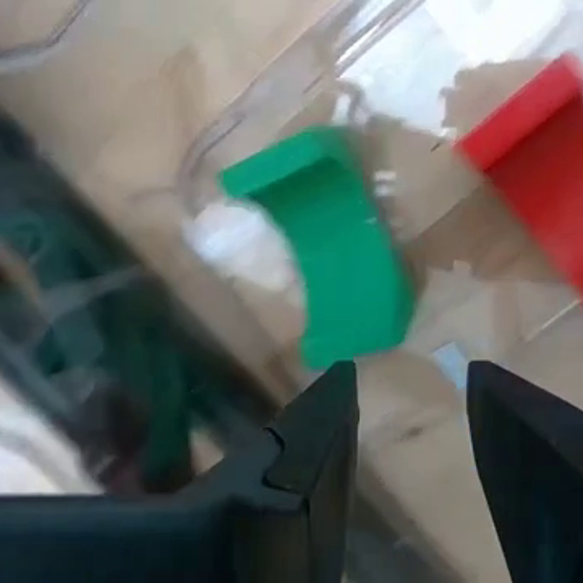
Input: Is the pointing axis of your fingers within 5 cm of the green arch block @ [336, 261]? Reply YES or NO.
Output: YES.
Input: How far must I push the gripper forward so the fingertips line up with the green arch block @ [336, 261]? Roughly is fine.
Output: About 5 cm.
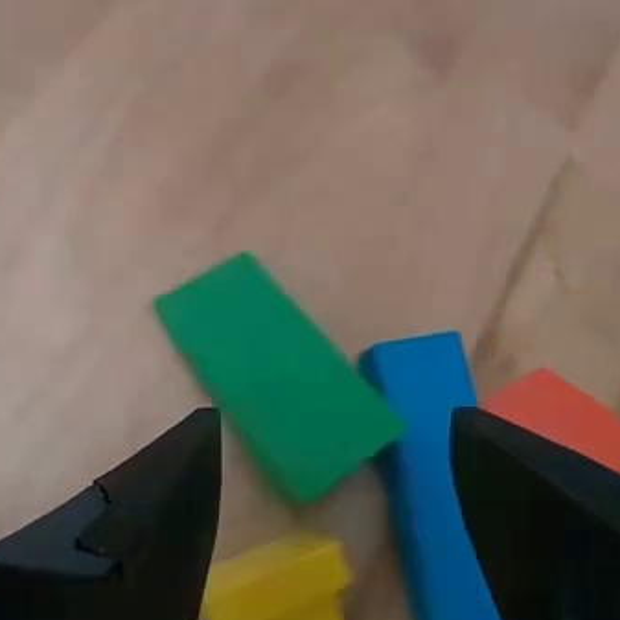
Input: How far must I push the gripper forward so the fingertips line up with the blocks @ [275, 374]? Roughly is fine.
Output: About 3 cm.
